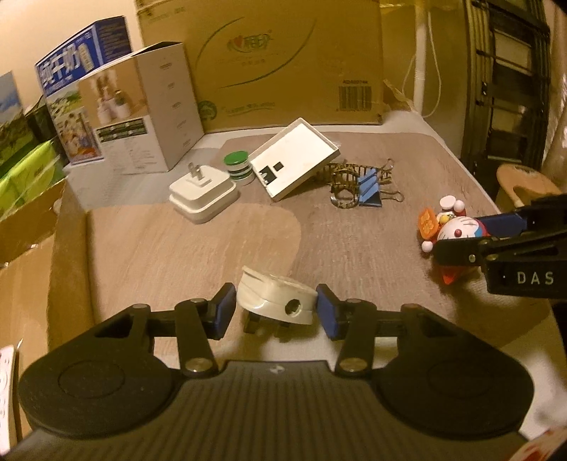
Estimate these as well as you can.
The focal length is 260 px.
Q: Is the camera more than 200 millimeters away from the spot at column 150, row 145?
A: yes
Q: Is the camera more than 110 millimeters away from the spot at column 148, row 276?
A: yes
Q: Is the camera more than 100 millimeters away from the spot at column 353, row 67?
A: yes
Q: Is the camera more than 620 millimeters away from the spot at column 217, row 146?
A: no
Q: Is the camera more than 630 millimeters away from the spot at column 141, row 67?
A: no
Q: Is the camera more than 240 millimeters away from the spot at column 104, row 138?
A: yes
